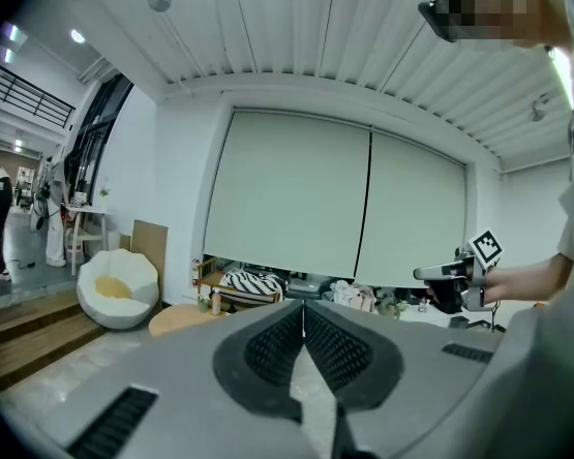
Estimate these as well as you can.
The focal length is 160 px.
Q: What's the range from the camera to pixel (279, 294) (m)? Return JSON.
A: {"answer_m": 1.27}
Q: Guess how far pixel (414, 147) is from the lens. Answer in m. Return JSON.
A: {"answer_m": 1.56}
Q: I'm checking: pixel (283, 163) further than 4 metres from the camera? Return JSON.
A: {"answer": false}
